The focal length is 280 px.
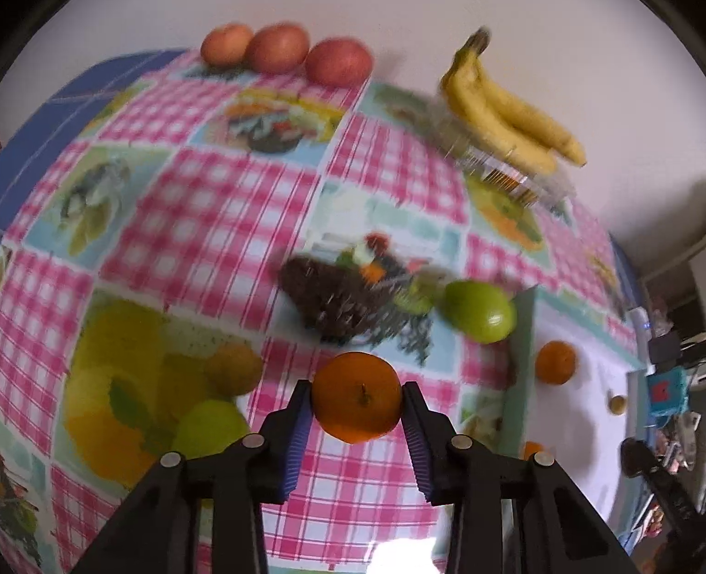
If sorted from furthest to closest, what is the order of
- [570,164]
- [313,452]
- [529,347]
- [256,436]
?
1. [570,164]
2. [529,347]
3. [313,452]
4. [256,436]

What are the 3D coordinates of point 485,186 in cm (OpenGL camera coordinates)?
(13.9, 10.9, -26.3)

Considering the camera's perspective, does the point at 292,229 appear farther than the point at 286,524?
Yes

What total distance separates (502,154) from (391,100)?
162mm

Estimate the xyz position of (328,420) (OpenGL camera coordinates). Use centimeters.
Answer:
(-0.9, -4.9, -9.7)

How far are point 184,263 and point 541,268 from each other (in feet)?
0.97

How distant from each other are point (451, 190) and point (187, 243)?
215 millimetres

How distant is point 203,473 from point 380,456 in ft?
0.34

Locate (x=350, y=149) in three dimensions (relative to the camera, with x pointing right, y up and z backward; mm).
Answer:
(-3, 118, -220)

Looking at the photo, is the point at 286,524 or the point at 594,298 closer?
the point at 286,524

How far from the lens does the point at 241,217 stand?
0.555 ft

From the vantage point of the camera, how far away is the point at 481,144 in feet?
0.74

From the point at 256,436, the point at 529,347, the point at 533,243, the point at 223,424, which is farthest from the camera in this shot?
the point at 533,243

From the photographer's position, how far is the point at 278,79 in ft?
0.86

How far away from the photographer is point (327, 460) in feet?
0.41

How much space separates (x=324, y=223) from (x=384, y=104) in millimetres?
214

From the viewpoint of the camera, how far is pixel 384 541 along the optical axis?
110 millimetres

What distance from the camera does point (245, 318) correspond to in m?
0.14

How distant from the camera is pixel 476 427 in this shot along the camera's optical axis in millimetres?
155

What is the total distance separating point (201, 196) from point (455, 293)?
0.18 m

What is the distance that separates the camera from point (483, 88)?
0.21 metres

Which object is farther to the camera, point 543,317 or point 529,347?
point 543,317

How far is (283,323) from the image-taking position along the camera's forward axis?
0.493 feet
